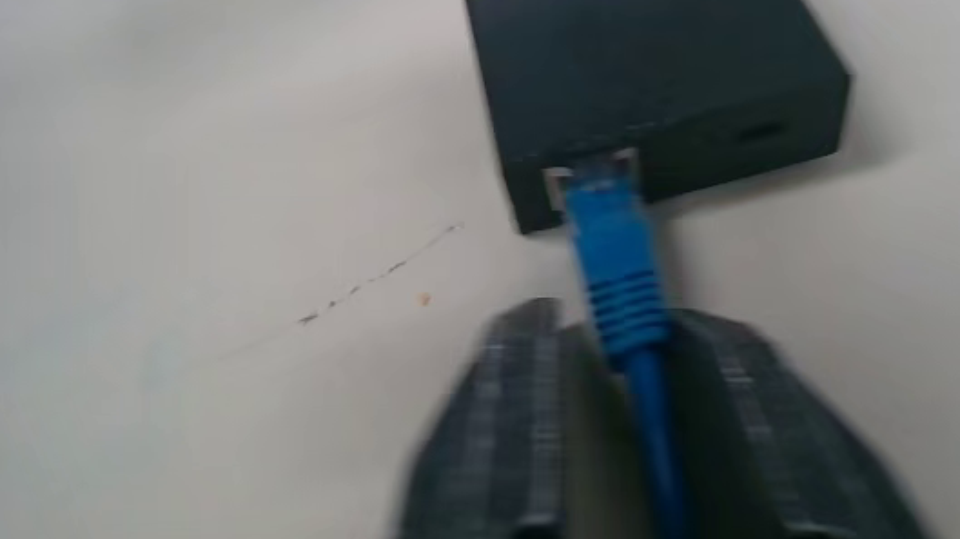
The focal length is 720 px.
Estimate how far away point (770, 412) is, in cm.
6.9
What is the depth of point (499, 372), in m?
0.076
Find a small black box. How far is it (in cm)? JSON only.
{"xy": [681, 49], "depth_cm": 11.1}
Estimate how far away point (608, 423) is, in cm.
9.3
